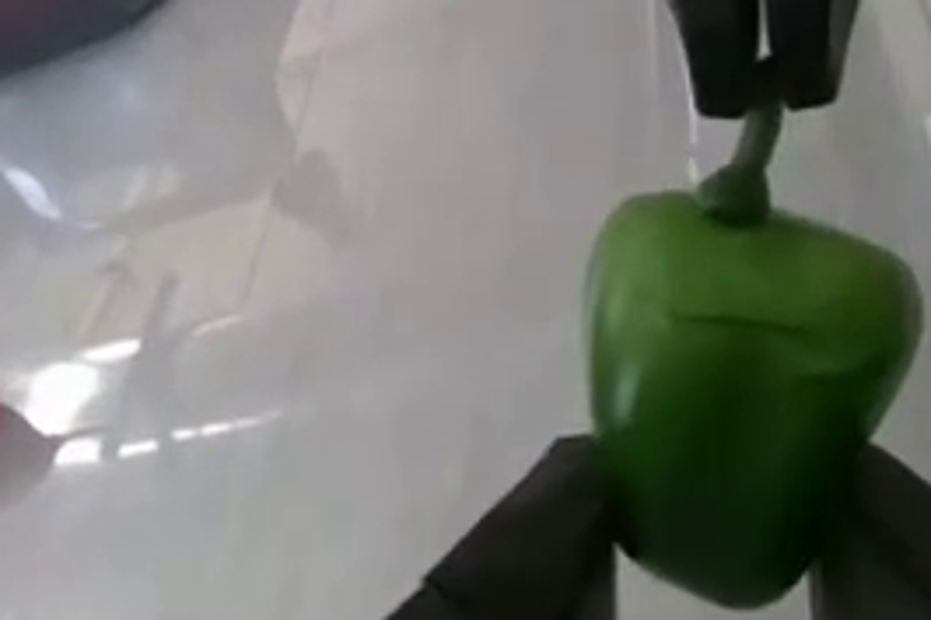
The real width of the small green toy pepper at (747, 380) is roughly 2.6 centimetres.
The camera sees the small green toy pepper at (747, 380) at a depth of 8.8 centimetres.
